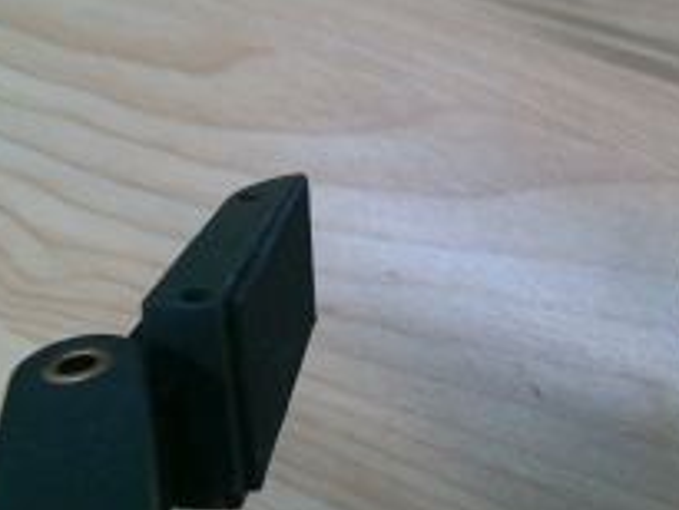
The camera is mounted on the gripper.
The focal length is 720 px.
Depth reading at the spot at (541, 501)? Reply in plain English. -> 11.5 cm.
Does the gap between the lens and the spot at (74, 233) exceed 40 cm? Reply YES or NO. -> NO
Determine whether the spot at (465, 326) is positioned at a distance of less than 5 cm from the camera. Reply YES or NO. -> NO
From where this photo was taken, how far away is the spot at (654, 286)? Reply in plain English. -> Close to 12.7 cm.
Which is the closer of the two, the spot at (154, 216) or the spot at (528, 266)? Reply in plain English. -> It's the spot at (528, 266).
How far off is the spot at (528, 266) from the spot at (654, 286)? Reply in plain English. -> About 2.4 cm, straight-line.
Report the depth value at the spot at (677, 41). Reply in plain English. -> Roughly 15.2 cm.
